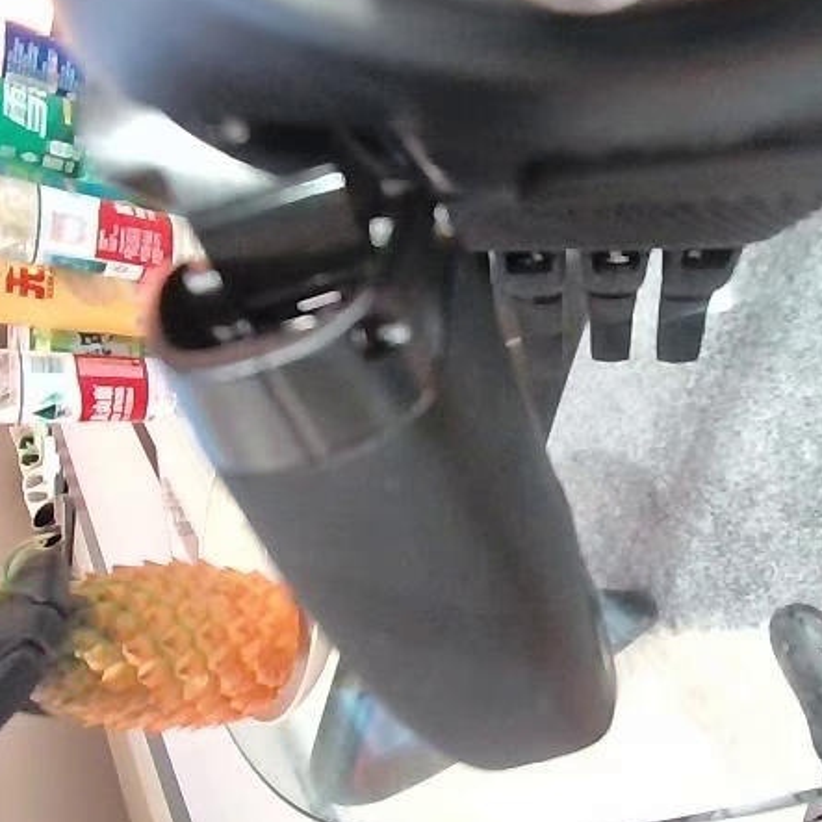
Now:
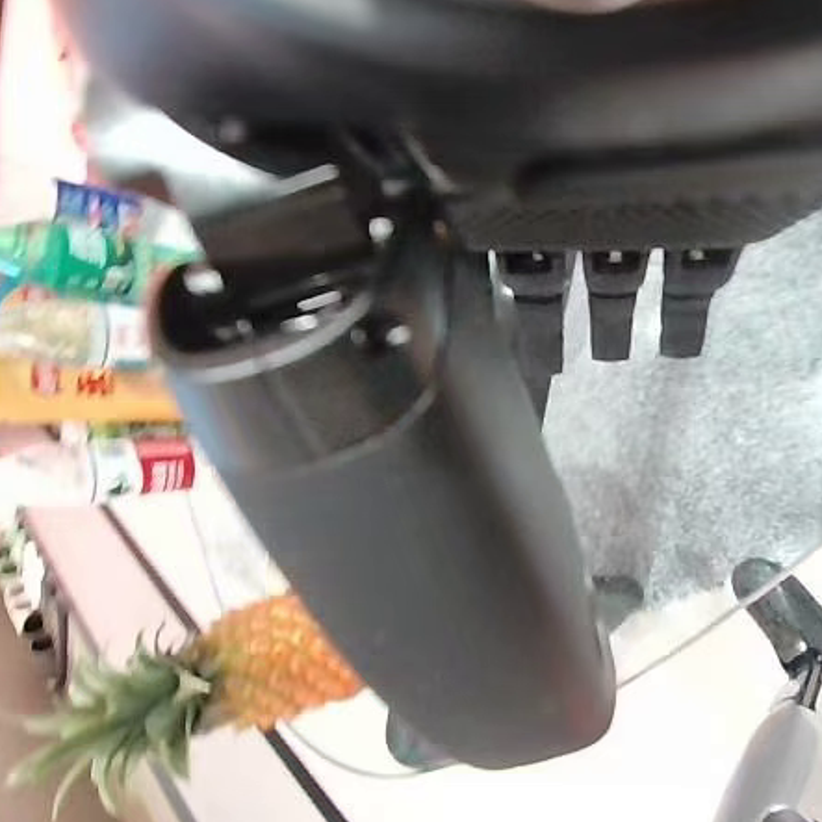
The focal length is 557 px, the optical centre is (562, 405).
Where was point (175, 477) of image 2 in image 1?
[123, 406]
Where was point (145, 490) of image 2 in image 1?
[85, 417]
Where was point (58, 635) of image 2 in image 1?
[66, 532]
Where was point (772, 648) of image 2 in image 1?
[806, 723]
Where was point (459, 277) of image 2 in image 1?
on the gripper
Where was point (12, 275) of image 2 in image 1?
out of view
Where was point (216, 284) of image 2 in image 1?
on the gripper
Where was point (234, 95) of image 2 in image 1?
on the gripper
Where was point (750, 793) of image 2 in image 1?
out of view
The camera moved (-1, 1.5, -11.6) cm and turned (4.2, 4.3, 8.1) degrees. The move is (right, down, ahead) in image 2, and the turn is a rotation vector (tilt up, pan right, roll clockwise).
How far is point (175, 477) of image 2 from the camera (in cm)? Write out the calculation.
Same point in image 1: (123, 406)
Lens distortion: small
Without the rotation = (123, 406) rotated by (-4.2, -4.3, -8.1) degrees = (55, 518)
Shift in x = 55 - 175 = -120 px
Pixels from centre = 55 - 562 = -507 px
Depth = (focal length × move right - pixels from centre × move ahead) / shift = (557 × (-1) - (-507) × (-11.6)) / (-120) = (-557 - 5881.2) / (-120) = -6438.2 / (-120) = 53.7 cm
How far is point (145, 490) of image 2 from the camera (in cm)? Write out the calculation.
Same point in image 1: (85, 417)
Lens distortion: small
Without the rotation = (85, 417) rotated by (-4.2, -4.3, -8.1) degrees = (13, 536)
Shift in x = 13 - 145 = -132 px
Pixels from centre = 13 - 562 = -549 px
Depth = (focal length × move right - pixels from centre × move ahead) / shift = (557 × (-1) - (-549) × (-11.6)) / (-132) = (-557 - 6368.4) / (-132) = -6925.4 / (-132) = 52.5 cm
